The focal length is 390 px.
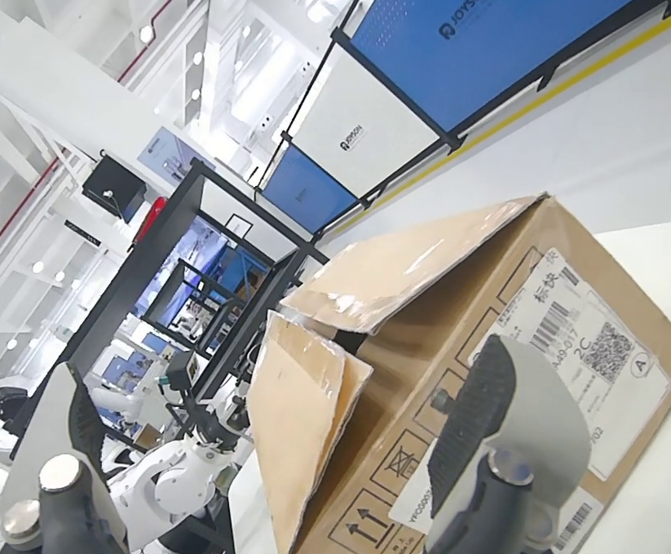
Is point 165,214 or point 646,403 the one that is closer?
point 646,403

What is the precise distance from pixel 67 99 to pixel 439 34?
325.6cm

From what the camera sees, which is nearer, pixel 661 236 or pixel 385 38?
pixel 661 236

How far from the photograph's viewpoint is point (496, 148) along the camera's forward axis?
7.764 feet

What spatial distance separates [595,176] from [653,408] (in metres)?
1.48

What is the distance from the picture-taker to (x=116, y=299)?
97.2cm

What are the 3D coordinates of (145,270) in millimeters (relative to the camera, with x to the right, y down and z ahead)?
(-554, -7, 1096)

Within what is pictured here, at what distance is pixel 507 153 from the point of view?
220.0 centimetres

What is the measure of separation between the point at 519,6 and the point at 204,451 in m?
2.48

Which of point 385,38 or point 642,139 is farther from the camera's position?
point 385,38

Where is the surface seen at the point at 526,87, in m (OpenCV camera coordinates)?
(1.103, -1.081, 2.490)

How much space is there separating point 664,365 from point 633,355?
25 mm

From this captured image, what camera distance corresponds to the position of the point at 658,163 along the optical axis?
4.162 feet

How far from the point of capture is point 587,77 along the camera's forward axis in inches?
80.04

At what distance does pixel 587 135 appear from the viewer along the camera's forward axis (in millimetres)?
1704

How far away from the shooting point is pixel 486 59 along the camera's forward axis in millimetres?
2422

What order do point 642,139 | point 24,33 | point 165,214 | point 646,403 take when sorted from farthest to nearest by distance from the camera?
1. point 24,33
2. point 642,139
3. point 165,214
4. point 646,403

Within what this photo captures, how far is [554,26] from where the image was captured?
6.924 feet

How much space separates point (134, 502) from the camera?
50.2 centimetres

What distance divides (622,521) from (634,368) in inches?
3.57

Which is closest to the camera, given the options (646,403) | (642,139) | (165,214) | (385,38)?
(646,403)

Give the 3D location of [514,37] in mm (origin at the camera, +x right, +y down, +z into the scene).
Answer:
(933, -1240, 2241)

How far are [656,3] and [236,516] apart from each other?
2514 mm
